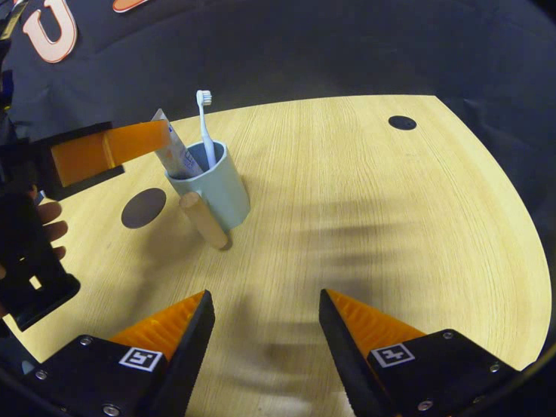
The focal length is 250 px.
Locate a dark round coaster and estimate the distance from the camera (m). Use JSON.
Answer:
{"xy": [143, 207], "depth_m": 0.371}

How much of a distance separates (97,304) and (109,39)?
2.047 ft

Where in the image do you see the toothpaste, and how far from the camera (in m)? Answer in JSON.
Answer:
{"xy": [173, 151], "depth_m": 0.220}

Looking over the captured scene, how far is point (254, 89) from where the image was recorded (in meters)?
0.47

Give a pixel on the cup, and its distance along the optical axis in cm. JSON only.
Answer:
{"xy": [220, 187], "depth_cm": 25.4}

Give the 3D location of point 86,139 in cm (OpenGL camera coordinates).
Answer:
(-12.8, 5.0, -11.7)

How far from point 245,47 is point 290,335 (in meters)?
0.53

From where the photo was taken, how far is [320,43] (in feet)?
1.14

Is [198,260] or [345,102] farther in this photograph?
[345,102]

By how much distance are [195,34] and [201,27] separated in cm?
2.2

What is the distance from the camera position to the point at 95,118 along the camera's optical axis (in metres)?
0.56

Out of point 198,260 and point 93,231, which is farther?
point 93,231

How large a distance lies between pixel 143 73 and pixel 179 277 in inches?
20.60

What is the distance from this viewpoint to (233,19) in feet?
1.02

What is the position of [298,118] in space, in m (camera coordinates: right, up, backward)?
(0.042, 0.197, -0.438)

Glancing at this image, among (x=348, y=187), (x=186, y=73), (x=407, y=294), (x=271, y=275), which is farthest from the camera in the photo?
(x=186, y=73)

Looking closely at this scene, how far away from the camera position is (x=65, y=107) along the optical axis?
48.5 cm

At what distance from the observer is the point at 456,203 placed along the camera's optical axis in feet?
0.83

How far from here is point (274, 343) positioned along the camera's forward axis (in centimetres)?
20.2

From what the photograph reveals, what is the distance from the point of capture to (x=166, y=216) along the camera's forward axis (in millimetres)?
347
